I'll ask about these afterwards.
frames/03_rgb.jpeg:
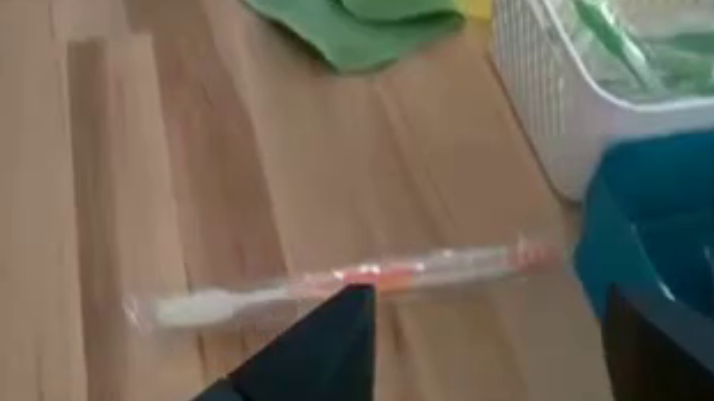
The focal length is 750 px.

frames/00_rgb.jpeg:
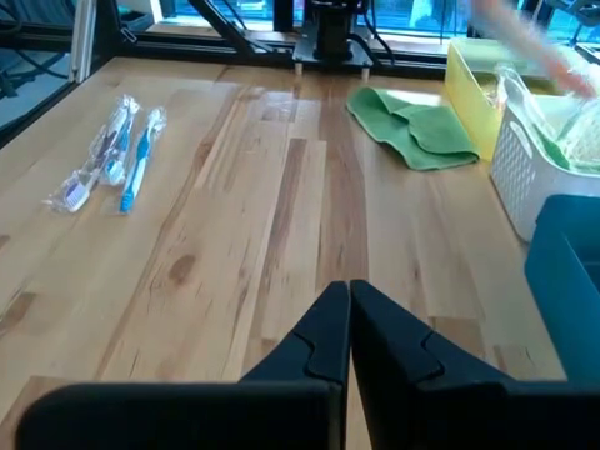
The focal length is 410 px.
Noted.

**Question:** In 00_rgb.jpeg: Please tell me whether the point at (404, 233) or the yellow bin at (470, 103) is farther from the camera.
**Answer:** The yellow bin at (470, 103).

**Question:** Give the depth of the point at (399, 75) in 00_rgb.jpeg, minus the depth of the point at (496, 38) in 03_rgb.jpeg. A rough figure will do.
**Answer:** 24 cm.

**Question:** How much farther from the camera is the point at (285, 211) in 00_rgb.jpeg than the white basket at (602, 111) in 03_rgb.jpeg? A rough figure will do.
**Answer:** 8 cm.

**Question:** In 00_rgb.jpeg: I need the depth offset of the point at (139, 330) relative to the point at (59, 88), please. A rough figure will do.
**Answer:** Approx. -29 cm.

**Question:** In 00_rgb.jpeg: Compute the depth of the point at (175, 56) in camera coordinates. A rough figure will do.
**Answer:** Approx. 67 cm.

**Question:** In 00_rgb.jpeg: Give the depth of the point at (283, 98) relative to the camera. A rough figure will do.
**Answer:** Approx. 58 cm.

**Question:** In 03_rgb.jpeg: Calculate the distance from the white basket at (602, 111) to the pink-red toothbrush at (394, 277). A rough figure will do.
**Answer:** Approx. 12 cm.

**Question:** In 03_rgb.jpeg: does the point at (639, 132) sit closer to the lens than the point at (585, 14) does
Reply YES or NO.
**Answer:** YES.

